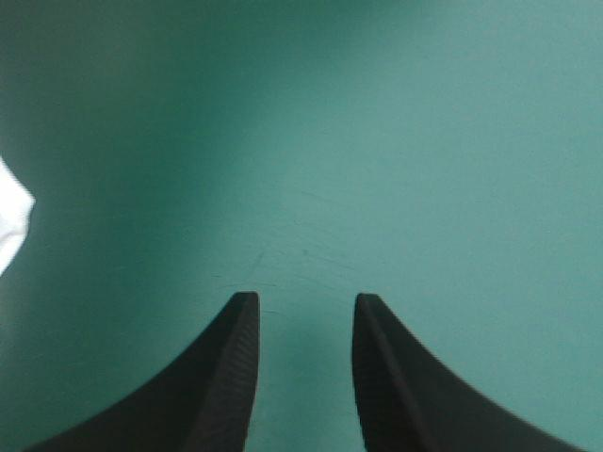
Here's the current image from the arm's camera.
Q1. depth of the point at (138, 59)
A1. 16.6 inches, roughly.

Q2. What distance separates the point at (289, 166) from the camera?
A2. Roughly 15.7 inches.

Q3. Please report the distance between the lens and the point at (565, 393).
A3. It's roughly 13.8 inches from the lens.

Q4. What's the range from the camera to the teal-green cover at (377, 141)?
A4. It's about 15.8 inches away.

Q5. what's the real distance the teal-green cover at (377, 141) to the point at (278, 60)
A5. Around 4.6 inches.

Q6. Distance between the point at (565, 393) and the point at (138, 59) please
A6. 17.5 inches or so.

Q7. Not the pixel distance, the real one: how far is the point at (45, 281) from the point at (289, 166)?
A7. The distance is about 8.5 inches.

